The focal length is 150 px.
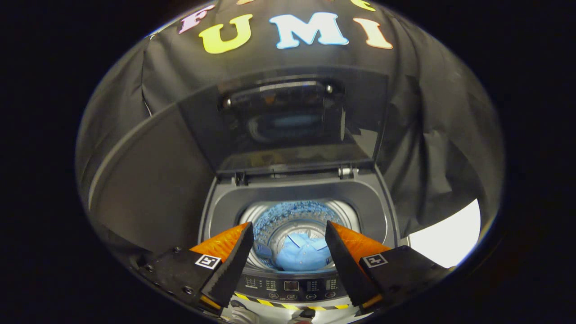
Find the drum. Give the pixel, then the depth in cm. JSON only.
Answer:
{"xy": [288, 216], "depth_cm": 31.8}

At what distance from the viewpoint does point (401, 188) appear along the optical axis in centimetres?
85.0

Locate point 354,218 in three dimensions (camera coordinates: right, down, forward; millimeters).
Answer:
(141, 127, 292)

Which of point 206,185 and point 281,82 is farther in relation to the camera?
point 206,185

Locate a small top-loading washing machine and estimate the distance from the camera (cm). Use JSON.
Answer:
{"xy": [373, 207], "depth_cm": 24.0}

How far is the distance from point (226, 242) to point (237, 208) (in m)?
0.25

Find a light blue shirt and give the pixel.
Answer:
(302,253)

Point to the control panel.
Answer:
[290,285]

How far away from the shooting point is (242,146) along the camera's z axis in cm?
25.1

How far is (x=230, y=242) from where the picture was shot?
95 mm

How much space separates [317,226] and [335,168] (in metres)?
0.15

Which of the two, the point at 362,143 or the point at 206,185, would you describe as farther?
the point at 206,185

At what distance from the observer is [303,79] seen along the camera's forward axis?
0.16 meters

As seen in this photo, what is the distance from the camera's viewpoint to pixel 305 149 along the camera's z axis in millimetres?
256

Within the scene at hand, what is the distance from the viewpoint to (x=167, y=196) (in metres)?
0.18

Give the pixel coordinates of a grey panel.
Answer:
(144,180)

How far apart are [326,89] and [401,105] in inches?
31.81

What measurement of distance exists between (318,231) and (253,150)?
231 millimetres

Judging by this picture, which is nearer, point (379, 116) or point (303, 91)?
point (303, 91)

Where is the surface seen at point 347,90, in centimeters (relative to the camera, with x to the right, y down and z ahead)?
(7.8, -12.7, 17.1)

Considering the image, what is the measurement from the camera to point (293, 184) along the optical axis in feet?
0.93

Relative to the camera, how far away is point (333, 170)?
0.943 ft
